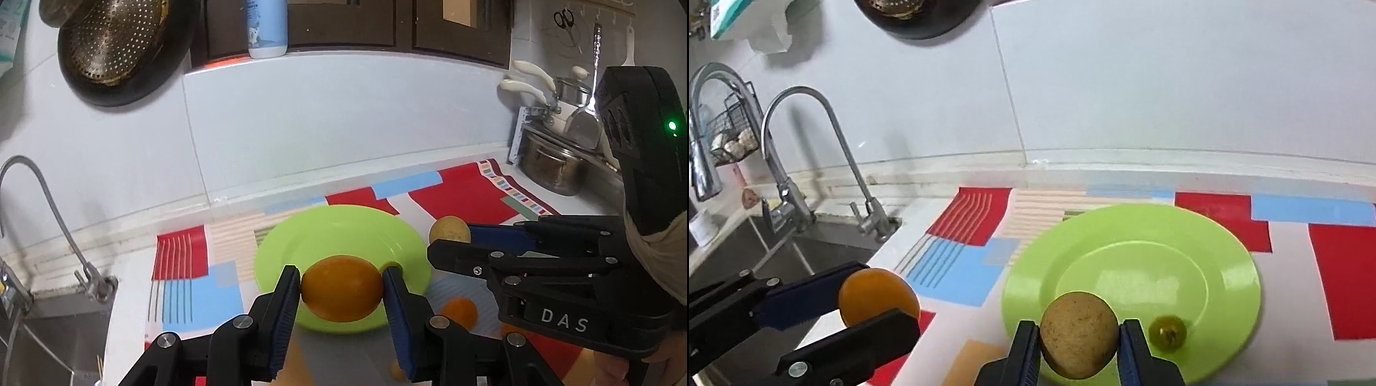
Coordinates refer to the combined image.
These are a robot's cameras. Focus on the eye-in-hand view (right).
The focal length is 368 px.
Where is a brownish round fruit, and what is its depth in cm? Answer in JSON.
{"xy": [1079, 342], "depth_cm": 10.5}
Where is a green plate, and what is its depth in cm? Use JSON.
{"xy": [1229, 263], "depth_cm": 30.3}
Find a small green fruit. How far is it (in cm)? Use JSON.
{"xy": [1167, 331], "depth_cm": 24.5}
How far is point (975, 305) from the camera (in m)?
0.34
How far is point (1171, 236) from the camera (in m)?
0.35
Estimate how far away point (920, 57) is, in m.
0.40
